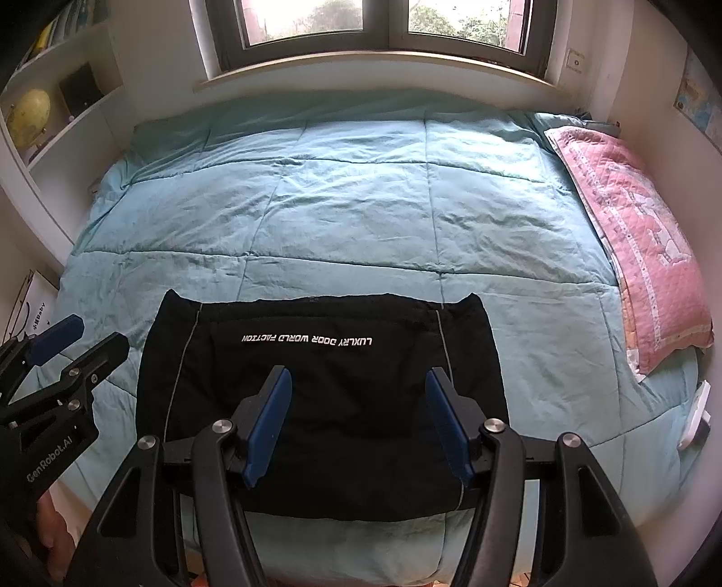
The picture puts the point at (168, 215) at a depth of 55.4 cm.
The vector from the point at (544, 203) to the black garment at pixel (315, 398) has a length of 66.0 cm.
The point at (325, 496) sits 27.8 cm from the camera.
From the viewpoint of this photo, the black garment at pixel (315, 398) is 34.6 cm away.
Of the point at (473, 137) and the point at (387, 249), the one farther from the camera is the point at (473, 137).
